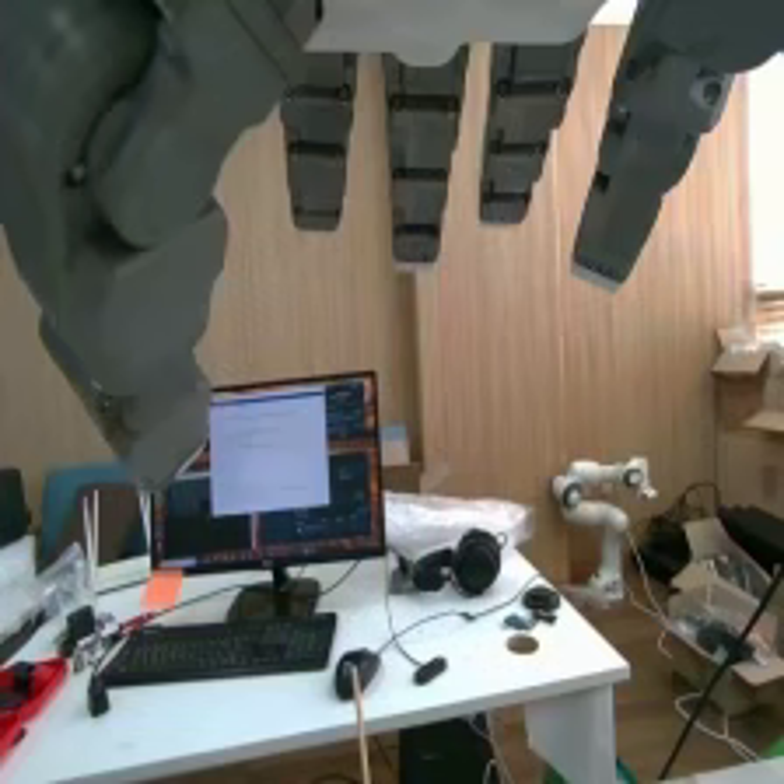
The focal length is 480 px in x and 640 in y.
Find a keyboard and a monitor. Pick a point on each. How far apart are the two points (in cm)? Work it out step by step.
Keyboard: pixel (204, 652), depth ≈ 93.5 cm
Monitor: pixel (288, 470), depth ≈ 110.4 cm
Gap in the image plane ≈ 28.0 cm
Depth gap = 110.4 − 93.5 = 16.9 cm
Distance = √(gap in the image plane² + depth gap²) = √(28.0² + 16.9²) = 32.7 cm
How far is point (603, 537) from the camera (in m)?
2.648
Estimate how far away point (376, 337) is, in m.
2.774
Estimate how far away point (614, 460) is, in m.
2.876
